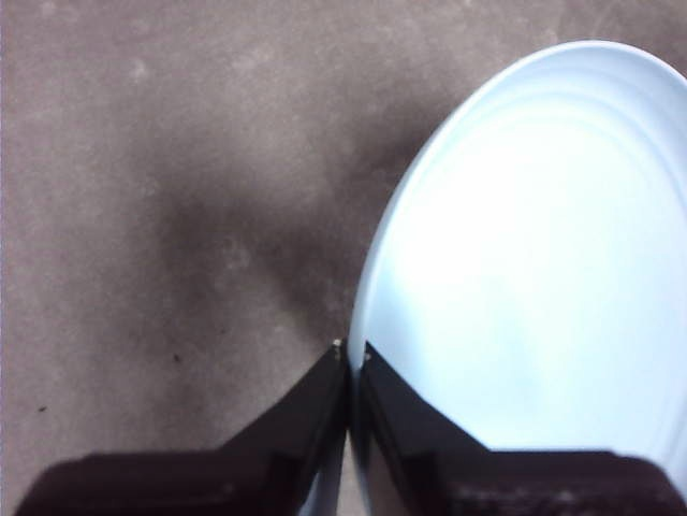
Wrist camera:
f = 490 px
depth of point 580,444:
19.1 cm
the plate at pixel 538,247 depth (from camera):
18.2 cm
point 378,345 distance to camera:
14.6 cm
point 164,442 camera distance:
27.0 cm
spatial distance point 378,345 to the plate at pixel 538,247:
7.7 cm
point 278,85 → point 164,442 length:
24.5 cm
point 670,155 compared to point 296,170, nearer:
Point 670,155
